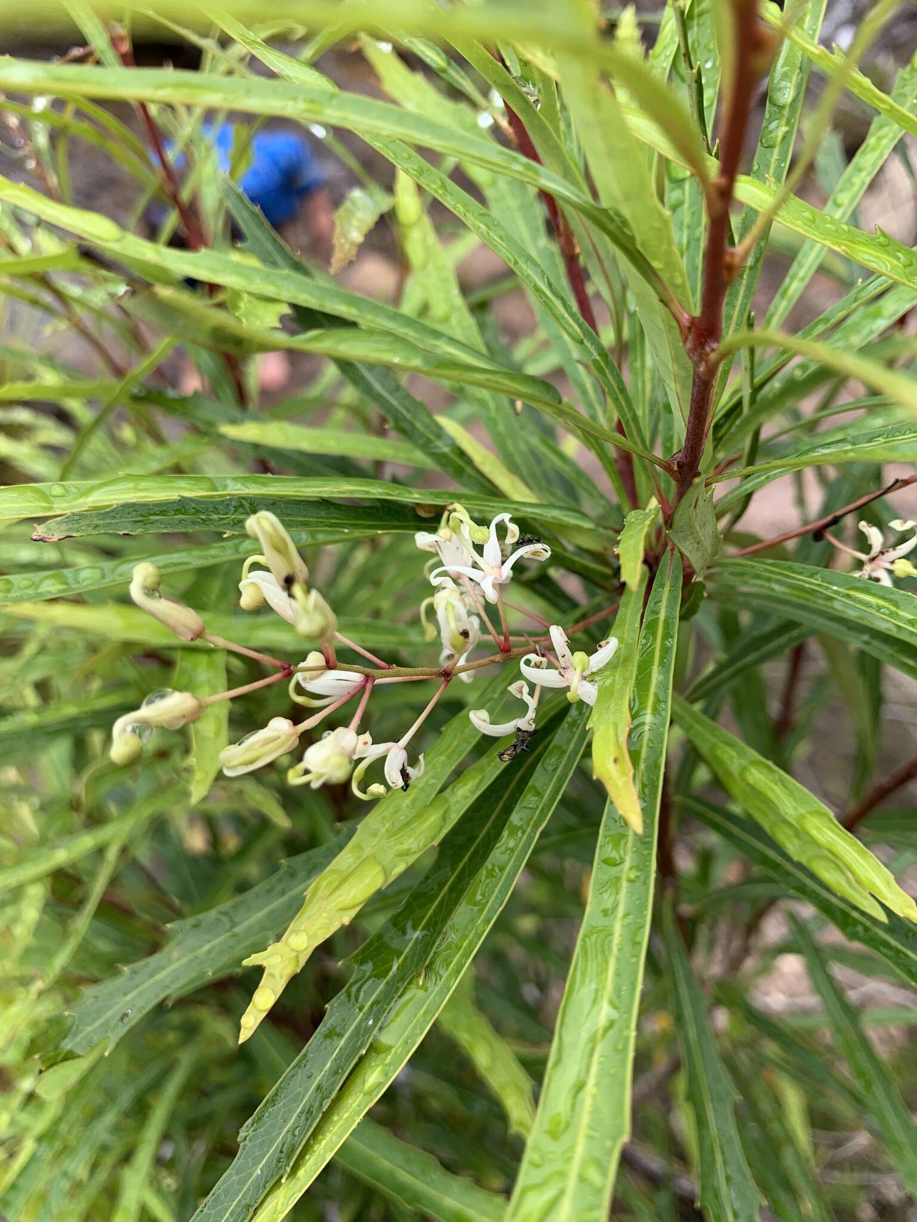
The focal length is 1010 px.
* **real distance the spot at column 335, row 891 to the narrow green leaf seen at column 196, row 952 (inches):** 2.7
* **camera depth of the reddish brown stem seen at column 576, row 283 (inches):** 10.1
* **the reddish brown stem seen at column 576, row 283 ↔ the twig seen at column 172, row 193 distance (inches):** 4.8
* **farther object (the flower cluster | the twig seen at column 172, row 193):** twig
* **camera depth of the spot at column 335, row 891 (inches):** 7.2
* **sensor-to-yellow-green young leaf seen at column 619, row 711 distance (inches):** 6.7
* **the narrow green leaf seen at column 196, row 952 distance from lens (inches):** 9.1
* **range to the spot at column 776, row 129 (inches):** 8.2
